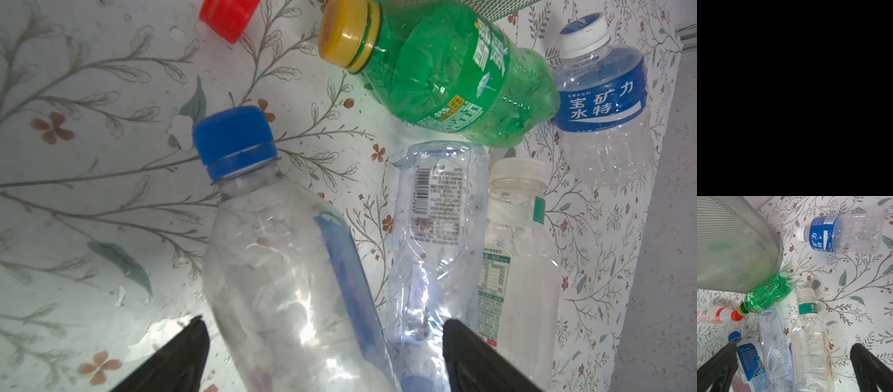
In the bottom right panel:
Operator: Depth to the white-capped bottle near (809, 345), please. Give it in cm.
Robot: 19.8
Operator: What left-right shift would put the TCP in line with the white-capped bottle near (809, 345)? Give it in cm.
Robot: right 2.4
